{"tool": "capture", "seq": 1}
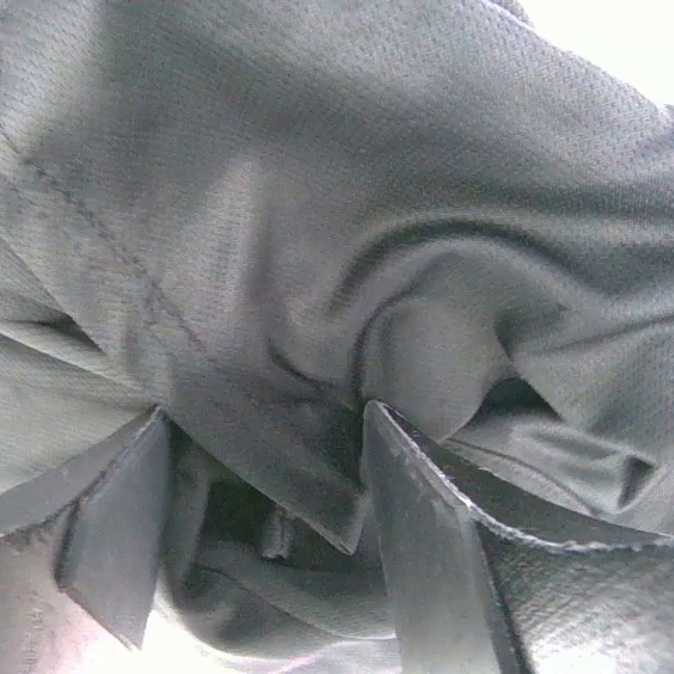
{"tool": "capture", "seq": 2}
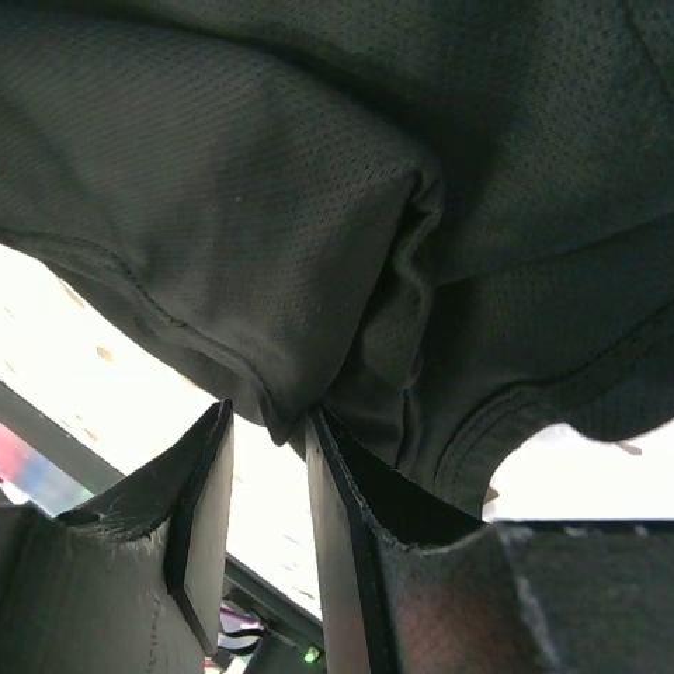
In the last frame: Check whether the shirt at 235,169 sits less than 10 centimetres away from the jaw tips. Yes.
